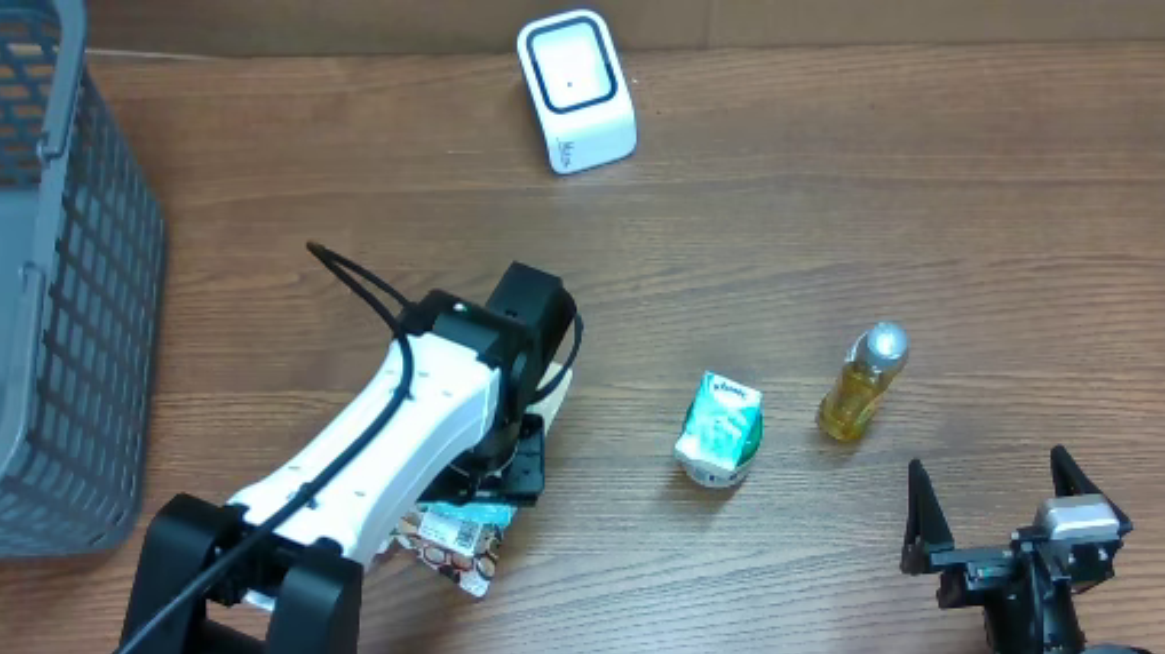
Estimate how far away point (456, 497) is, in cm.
77.4
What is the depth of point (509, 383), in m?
0.629
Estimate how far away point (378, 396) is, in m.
0.546
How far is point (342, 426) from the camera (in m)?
0.524
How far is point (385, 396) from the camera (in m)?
0.546
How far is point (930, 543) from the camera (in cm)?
69.5
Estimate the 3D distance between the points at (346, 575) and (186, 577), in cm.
6.9
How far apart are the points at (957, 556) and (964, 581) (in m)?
0.017
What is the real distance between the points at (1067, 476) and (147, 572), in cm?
59.0
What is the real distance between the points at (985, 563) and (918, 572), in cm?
4.8
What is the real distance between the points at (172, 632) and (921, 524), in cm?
47.3
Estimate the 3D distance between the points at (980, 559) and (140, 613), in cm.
50.4
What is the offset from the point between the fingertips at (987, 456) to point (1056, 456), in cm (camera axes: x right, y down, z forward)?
4.8, 0.0, -0.4
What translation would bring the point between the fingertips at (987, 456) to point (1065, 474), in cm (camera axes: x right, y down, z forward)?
4.9, 1.2, -1.5
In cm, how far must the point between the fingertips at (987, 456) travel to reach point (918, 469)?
5.4
